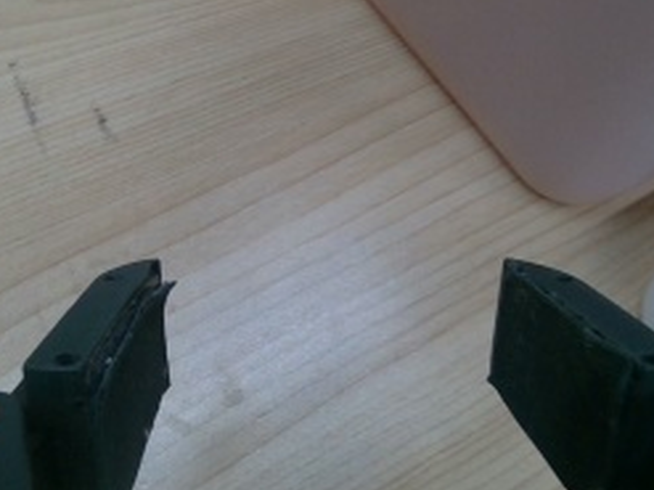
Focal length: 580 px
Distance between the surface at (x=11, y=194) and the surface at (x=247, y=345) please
Approximately 0.090 m.
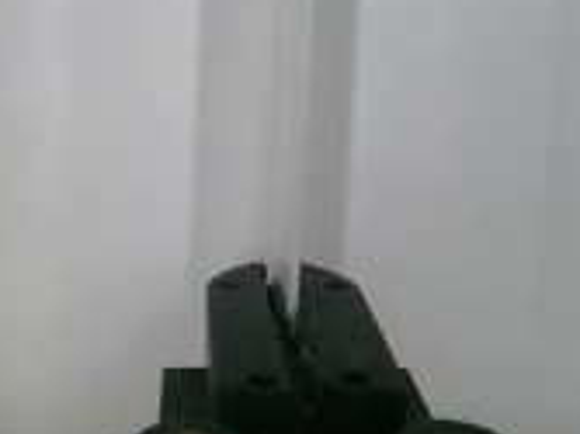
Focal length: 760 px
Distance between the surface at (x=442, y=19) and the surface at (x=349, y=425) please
Approximately 0.140 m.
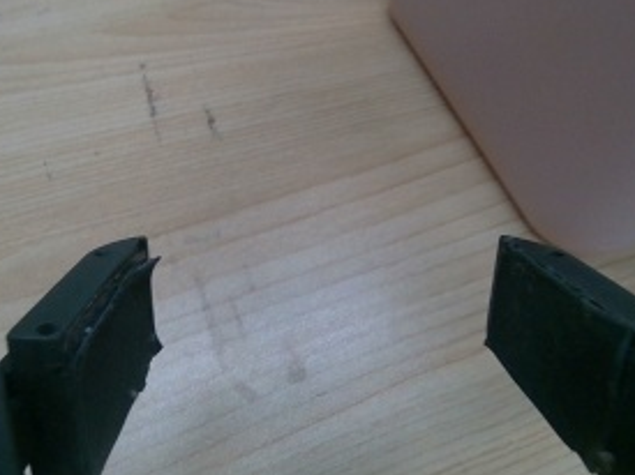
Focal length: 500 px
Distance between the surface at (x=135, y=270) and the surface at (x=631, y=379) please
Approximately 0.078 m.
